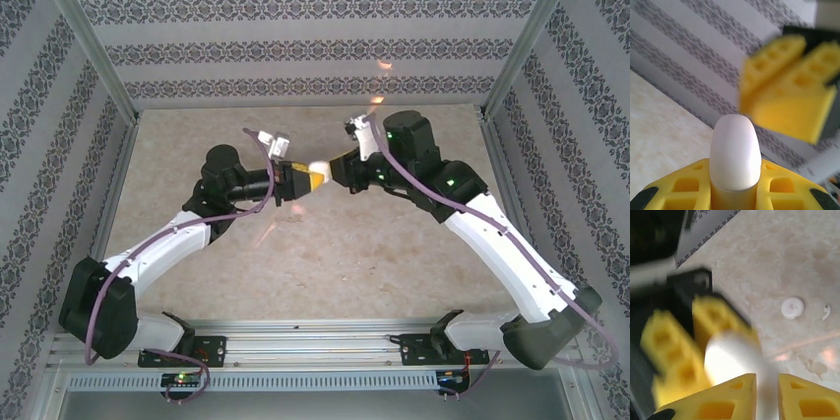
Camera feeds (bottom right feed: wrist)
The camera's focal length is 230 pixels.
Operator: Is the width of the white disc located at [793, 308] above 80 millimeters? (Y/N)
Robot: N
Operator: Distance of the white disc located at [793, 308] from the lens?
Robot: Around 482 millimeters.
